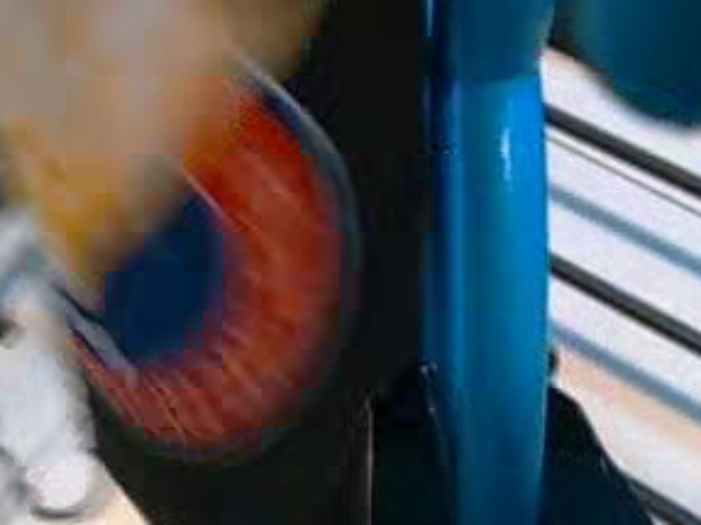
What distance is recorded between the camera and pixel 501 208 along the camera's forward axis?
0.217ft

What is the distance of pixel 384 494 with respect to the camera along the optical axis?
0.076 m

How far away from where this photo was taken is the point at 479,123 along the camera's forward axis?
0.066 meters

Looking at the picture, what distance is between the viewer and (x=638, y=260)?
2.380 feet

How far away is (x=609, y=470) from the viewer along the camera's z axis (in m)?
0.081

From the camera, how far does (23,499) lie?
0.724 metres

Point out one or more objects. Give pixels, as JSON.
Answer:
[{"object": "blue hanger", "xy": [482, 125]}]

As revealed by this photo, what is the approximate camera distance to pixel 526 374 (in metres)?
0.066

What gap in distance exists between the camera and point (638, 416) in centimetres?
68.0
